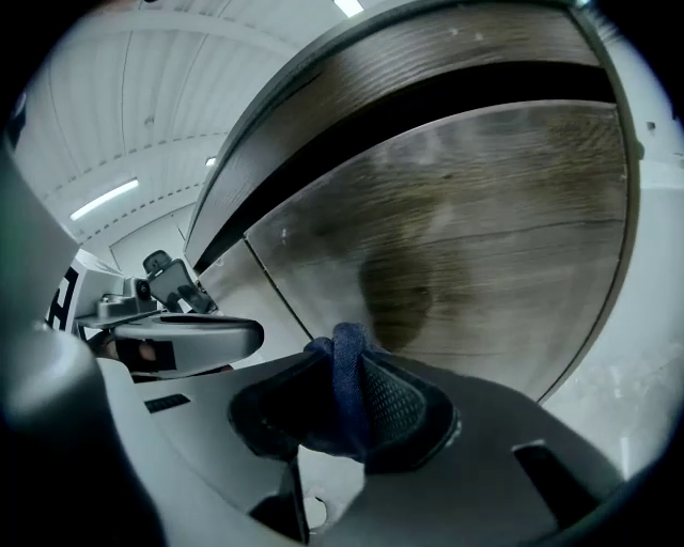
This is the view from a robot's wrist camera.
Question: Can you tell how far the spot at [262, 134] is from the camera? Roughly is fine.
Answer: about 10 cm

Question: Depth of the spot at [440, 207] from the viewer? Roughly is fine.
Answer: about 9 cm

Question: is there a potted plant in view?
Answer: no, there's no potted plant in view.

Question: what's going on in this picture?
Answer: a gripper is holding a dark blue cloth in front of a wood-grain panel, in a room with a pale ceiling and strip lights.

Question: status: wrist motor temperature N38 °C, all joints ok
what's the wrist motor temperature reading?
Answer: N38 °C

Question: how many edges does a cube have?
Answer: twelve edges

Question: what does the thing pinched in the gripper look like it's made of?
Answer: it looks like some kind of soft fabric.

